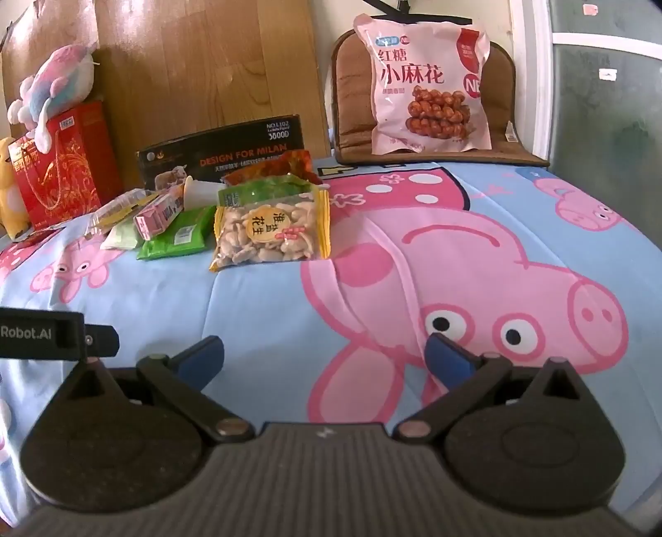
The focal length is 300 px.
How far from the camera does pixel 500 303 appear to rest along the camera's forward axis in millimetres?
162

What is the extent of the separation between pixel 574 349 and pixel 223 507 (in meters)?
0.179

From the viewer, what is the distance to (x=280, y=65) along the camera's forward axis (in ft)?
1.436

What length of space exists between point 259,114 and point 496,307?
492 mm

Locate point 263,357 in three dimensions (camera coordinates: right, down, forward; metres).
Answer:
(-0.031, 0.047, 0.151)

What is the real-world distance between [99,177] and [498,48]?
78.9 cm

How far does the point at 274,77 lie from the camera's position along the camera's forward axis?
45.1 centimetres

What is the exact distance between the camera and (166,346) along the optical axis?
160mm

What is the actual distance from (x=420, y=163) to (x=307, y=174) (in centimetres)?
18.5

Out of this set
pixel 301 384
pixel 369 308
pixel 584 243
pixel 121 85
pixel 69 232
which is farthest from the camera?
pixel 121 85

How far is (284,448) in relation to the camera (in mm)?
50

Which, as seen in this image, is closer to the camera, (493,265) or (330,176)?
(493,265)

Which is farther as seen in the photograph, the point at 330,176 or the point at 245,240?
the point at 330,176

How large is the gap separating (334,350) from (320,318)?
24mm

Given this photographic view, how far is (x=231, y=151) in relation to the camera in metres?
0.337

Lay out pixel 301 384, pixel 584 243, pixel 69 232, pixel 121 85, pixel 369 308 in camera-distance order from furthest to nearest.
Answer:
pixel 121 85, pixel 69 232, pixel 584 243, pixel 369 308, pixel 301 384

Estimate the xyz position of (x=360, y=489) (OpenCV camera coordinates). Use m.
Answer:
(0.006, 0.036, 0.040)

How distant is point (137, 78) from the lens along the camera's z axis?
16.25 inches

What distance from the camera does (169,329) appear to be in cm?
17.2

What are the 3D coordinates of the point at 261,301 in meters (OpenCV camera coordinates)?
(-0.038, 0.022, 0.187)

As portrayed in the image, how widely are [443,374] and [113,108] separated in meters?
0.654

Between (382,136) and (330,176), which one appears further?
(382,136)

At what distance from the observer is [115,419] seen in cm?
4.9
